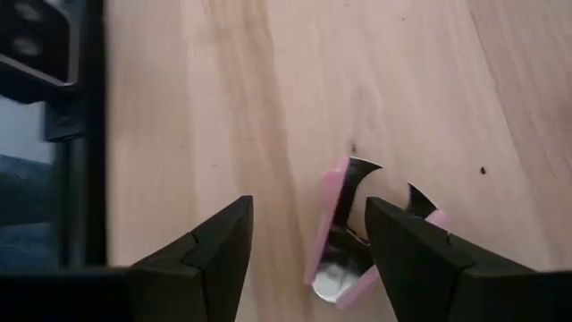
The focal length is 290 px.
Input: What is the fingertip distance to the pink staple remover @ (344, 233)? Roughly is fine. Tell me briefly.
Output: About 24mm.
